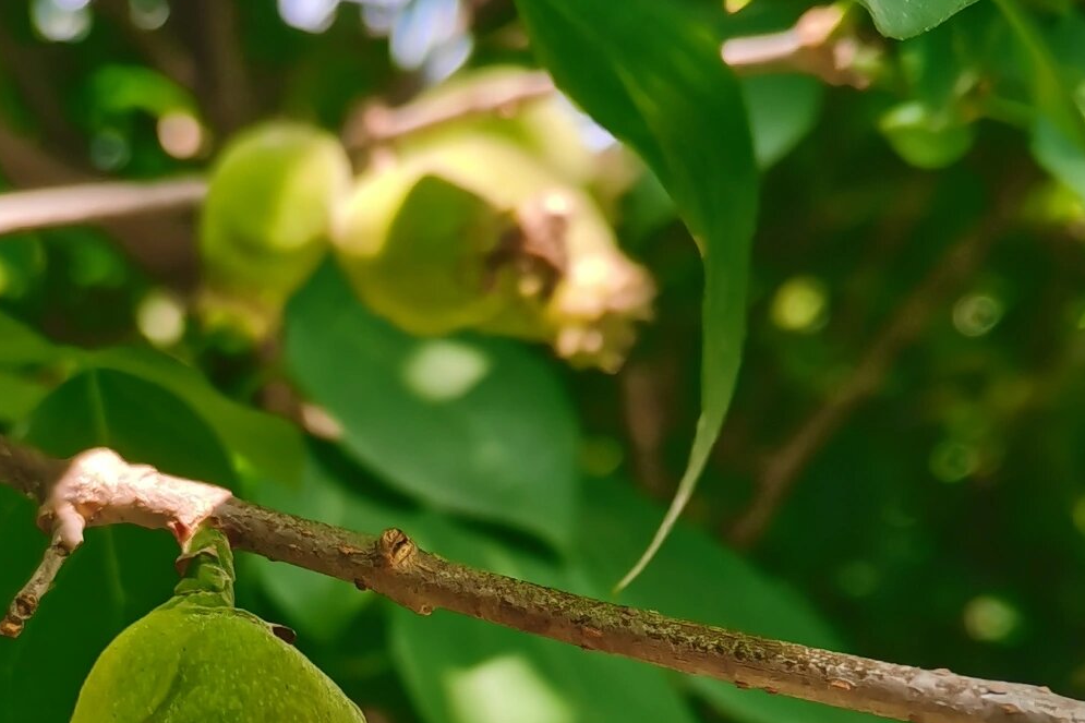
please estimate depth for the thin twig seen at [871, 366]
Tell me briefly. In this image, the depth of the thin twig seen at [871, 366] is roughly 40.5 centimetres.
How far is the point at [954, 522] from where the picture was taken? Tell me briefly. The point at [954, 522] sits 49.8 centimetres from the camera.
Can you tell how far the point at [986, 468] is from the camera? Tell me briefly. Measured from the camera, the point at [986, 468] is 49.6 centimetres away.
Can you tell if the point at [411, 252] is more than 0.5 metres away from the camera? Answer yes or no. no
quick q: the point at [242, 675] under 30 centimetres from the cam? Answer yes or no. yes
